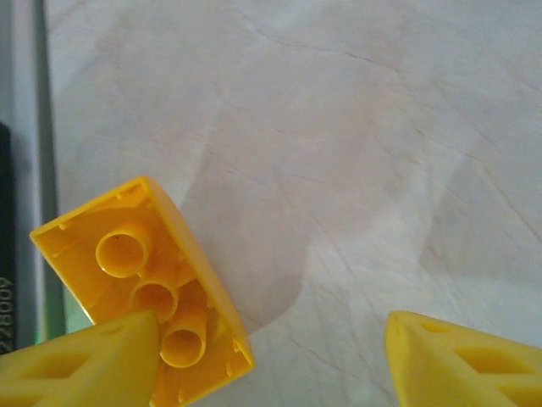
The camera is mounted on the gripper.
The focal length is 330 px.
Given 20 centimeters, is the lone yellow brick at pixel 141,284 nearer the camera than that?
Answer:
yes
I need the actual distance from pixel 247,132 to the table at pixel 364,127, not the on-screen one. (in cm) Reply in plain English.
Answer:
The estimated distance from the table at pixel 364,127 to pixel 247,132 is 4.5 centimeters.
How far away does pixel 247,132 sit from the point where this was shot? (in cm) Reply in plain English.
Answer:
Relative to the camera, pixel 247,132 sits at a depth of 13.2 centimeters.
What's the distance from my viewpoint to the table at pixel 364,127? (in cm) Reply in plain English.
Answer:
From where the picture was taken, the table at pixel 364,127 is about 12.7 centimeters away.
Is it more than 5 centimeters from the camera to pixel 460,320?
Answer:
yes
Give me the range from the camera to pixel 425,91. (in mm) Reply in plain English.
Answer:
The distance between the lens and pixel 425,91 is 130 millimeters.
